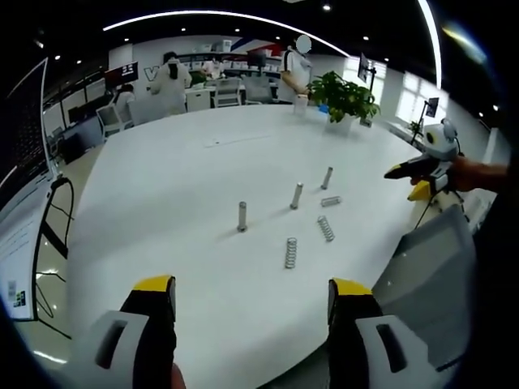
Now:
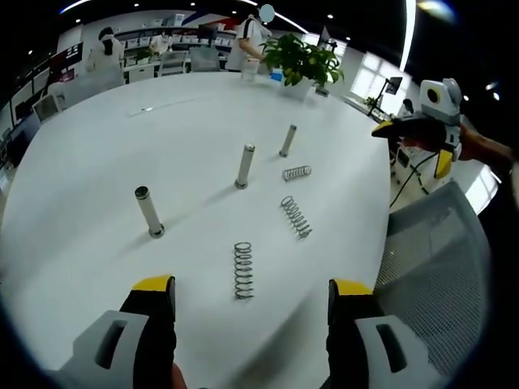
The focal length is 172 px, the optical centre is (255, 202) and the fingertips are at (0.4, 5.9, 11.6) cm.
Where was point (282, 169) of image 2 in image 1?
[321, 198]
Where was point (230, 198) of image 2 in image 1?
[287, 215]
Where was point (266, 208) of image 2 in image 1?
[308, 222]
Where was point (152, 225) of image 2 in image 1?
[241, 224]
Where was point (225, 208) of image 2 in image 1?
[283, 220]
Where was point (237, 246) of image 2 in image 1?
[289, 240]
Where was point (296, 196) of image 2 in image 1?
[328, 216]
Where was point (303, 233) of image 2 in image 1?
[329, 239]
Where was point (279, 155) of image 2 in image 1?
[320, 188]
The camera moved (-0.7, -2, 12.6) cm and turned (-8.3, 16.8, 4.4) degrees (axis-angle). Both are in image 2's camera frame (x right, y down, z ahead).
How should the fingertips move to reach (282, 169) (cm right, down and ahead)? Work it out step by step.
Same point in image 1: (321, 198)
Lens distortion: too large to triangulate
Depth ≈ 26.2 cm
Right of the camera = (x − centre x) × depth / focal length = (282 − 255) × 26.2 / 172 = 4.1 cm
Down from the camera = (y − centre y) × depth / focal length = (169 − 202) × 26.2 / 172 = -5.0 cm
Offset = (right, down, depth) − fingertips = (4.1, -5.0, 26.2) − (0.4, 5.9, 11.6) = (3.7, -10.9, 14.6) cm
Would closing now pinch that exact spot? no
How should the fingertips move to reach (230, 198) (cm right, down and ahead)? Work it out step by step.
Same point in image 1: (287, 215)
Lens distortion: small
Corrected for the turn = (287, 215) rotated by (8.3, -16.8, -4.4) degrees = (236, 189)
Disparity in y = 189 − 198 = -9 px, too small to triangulate
Depth ≈ 20.0 cm
Right of the camera = (x − centre x) × depth / focal length = (230 − 255) × 20.0 / 172 = -2.9 cm
Down from the camera = (y − centre y) × depth / focal length = (198 − 202) × 20.0 / 172 = -0.5 cm
Offset = (right, down, depth) − fingertips = (-2.9, -0.5, 20.0) − (0.4, 5.9, 11.6) = (-3.3, -6.4, 8.4) cm
Would closing now pinch that exact spot? no
